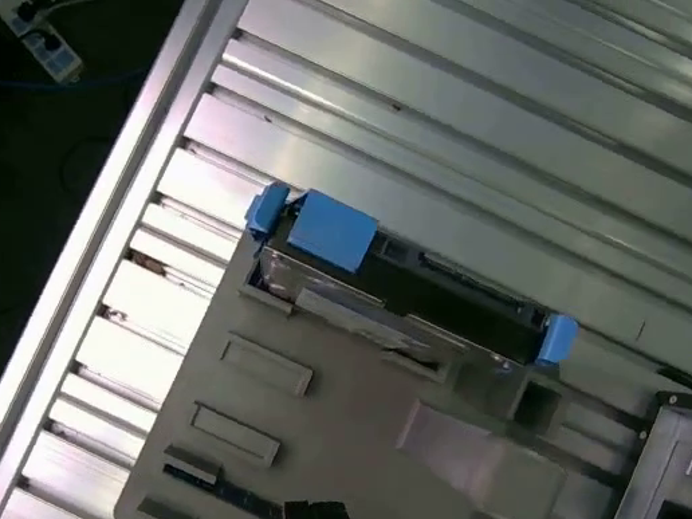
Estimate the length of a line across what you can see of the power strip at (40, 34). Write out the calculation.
True size ≈ 7.3 cm
Opposite edges: (26, 48), (51, 25)
Size in the image = √((51 − 26)² + (48 − 25)²) = 34 px
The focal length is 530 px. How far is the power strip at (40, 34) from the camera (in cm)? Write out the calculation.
Depth = focal length × true size ÷ size in the image = 530 × 7.3 ÷ 34 = 113.8 cm
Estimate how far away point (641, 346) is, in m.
0.337
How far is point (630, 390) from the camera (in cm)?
33.7
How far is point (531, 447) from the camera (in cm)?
33.6
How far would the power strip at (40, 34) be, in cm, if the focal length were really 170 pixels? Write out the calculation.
Depth = focal length × true size ÷ size in the image = 170 × 7.3 ÷ 34 = 36.5 cm
